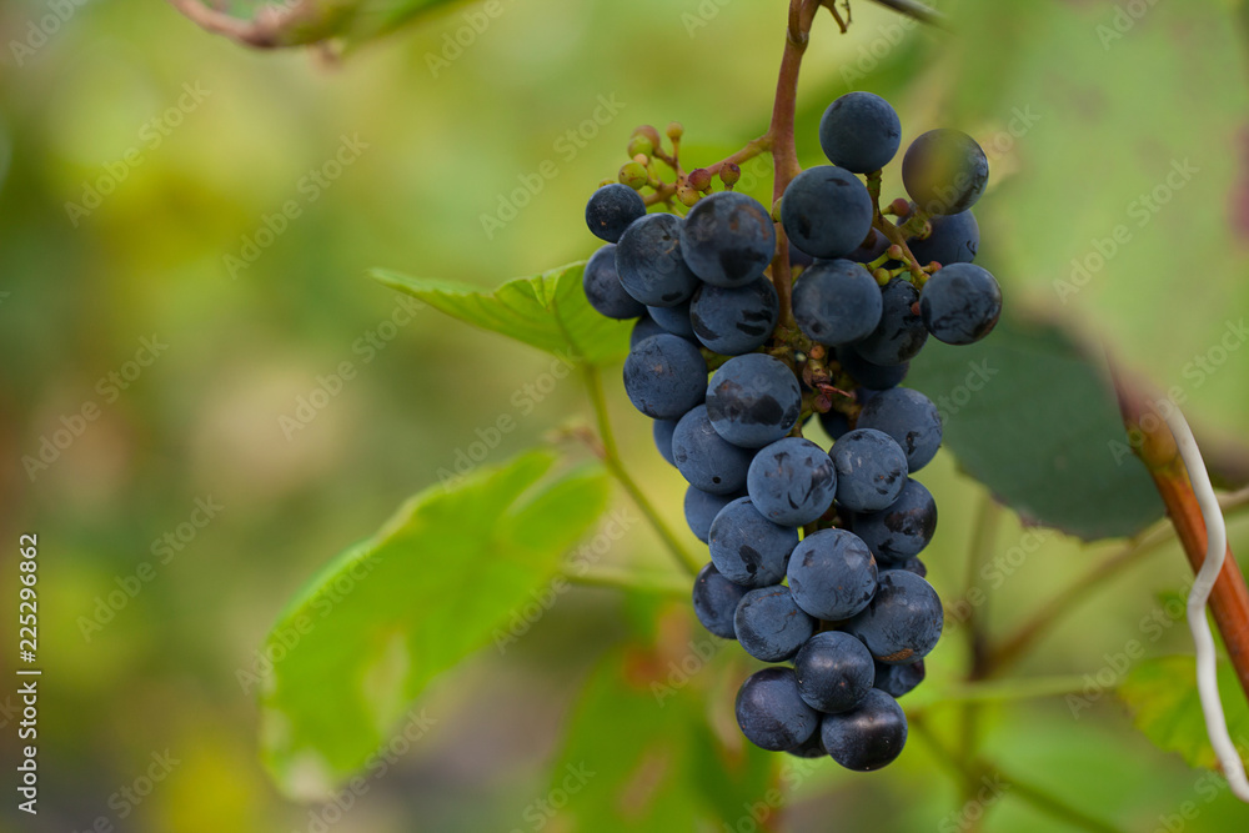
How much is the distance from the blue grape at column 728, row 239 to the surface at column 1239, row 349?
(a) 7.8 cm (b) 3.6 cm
a
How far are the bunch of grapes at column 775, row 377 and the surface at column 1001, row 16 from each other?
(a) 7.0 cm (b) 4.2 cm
a
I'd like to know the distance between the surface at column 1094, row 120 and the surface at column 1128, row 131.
0.4 cm
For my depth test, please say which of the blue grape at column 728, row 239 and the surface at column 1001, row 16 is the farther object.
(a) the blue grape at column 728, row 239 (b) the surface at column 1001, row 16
a
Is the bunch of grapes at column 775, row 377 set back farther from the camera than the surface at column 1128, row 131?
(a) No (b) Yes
b
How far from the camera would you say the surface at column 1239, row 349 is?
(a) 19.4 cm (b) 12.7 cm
b
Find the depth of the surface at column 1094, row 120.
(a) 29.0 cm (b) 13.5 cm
b
